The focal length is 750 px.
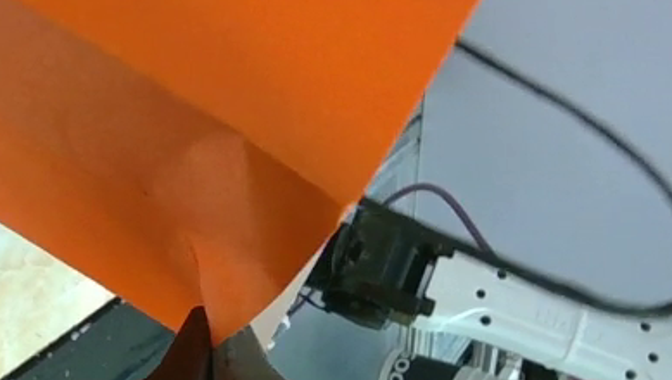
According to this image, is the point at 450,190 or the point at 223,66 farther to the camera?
the point at 450,190

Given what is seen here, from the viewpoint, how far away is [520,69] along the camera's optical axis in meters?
0.824

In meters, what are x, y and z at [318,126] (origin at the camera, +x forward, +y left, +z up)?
(0.088, 0.002, 0.007)

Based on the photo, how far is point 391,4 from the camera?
9.0 cm

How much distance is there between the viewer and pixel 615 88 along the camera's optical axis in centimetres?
78.7

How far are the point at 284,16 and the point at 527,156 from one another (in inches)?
31.43

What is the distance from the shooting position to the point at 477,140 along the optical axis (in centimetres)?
88.1

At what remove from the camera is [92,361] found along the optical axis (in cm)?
48.2

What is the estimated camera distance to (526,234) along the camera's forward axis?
899 mm

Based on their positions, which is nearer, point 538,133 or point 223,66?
point 223,66

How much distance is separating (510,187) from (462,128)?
0.281ft

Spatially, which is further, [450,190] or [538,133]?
[450,190]

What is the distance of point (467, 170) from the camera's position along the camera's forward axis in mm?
903

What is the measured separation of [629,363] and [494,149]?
37.3 centimetres

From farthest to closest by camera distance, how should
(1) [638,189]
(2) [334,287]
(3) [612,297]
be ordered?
1. (3) [612,297]
2. (1) [638,189]
3. (2) [334,287]

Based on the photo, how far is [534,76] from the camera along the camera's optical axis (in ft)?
2.694

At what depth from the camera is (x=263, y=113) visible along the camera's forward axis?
0.087m

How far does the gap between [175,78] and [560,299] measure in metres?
0.518

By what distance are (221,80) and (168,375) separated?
4.3 centimetres

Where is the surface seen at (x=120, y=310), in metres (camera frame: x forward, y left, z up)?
(0.496, 0.149, -0.083)

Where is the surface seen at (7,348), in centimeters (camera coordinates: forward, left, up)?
(41.5, 19.4, -9.4)

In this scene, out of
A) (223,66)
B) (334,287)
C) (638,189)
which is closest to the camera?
(223,66)
